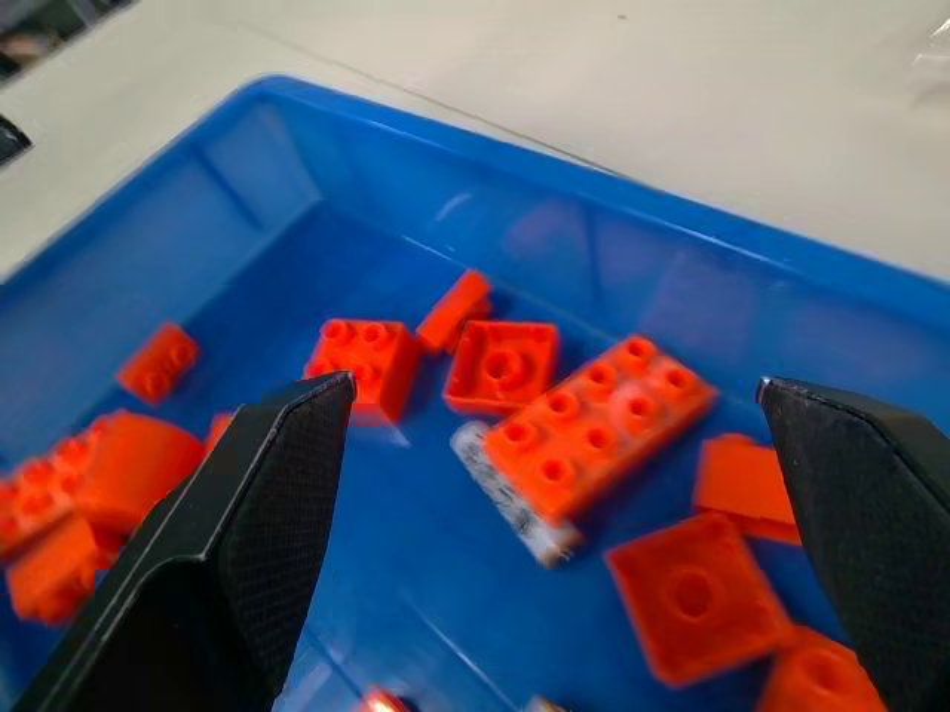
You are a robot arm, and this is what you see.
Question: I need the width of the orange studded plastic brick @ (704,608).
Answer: around 3.1 centimeters

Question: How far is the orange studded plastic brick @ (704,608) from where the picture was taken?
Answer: around 13.0 centimeters

